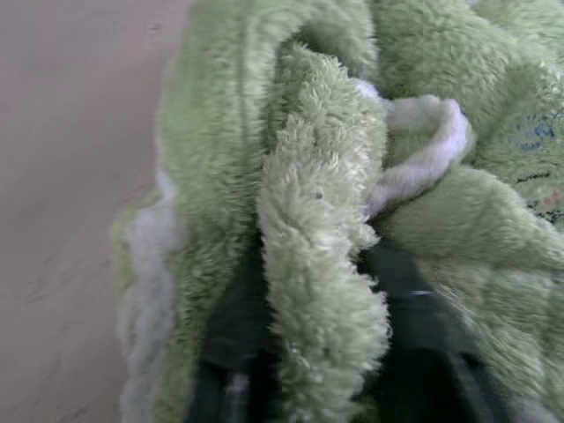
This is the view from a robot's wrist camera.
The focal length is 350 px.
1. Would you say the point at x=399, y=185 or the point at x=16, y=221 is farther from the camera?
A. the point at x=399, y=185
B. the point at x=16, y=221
B.
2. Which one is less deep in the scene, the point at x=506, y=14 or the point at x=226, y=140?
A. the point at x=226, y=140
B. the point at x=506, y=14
A.
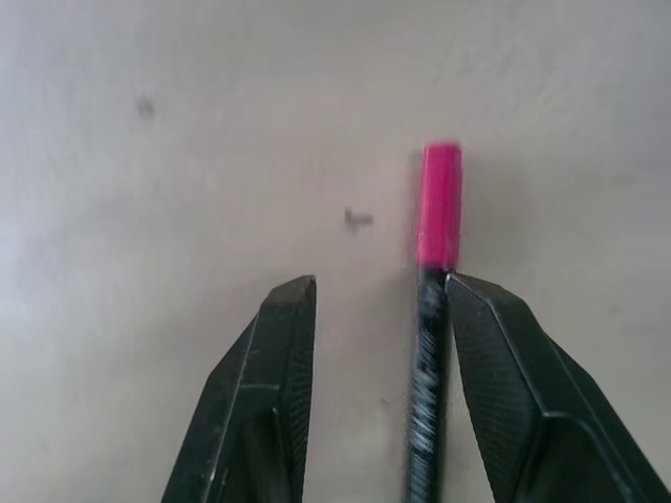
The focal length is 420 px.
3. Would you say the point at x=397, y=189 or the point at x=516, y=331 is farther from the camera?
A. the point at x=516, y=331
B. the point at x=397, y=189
B.
